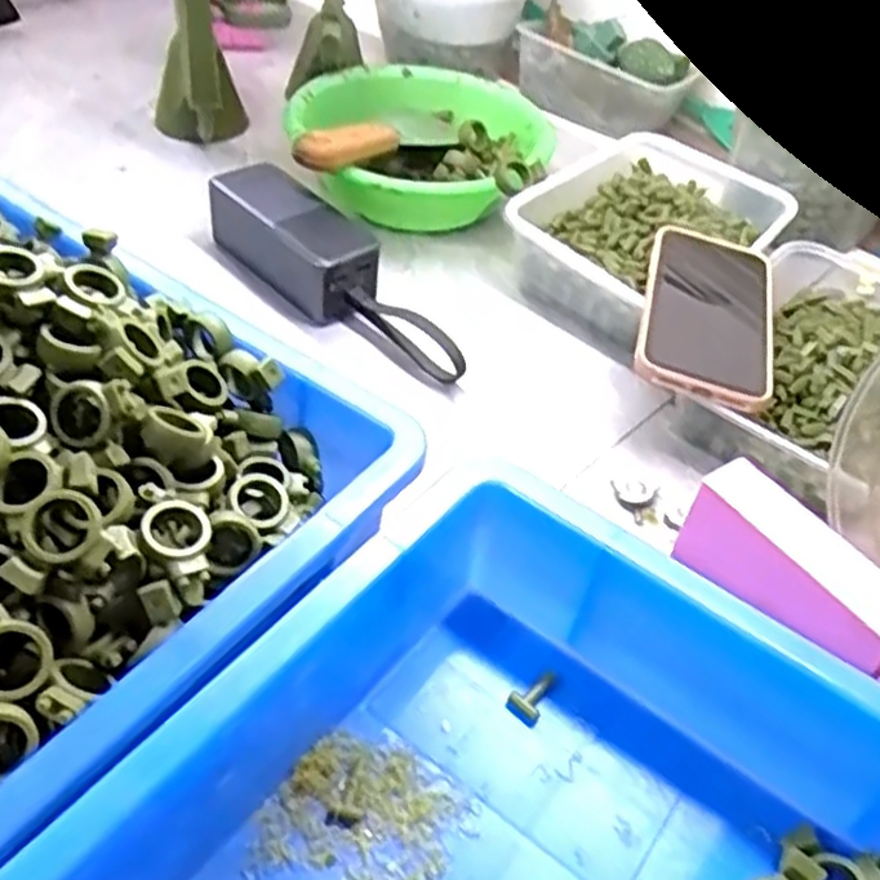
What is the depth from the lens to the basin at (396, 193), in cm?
68.9
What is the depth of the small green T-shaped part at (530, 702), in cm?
39.3
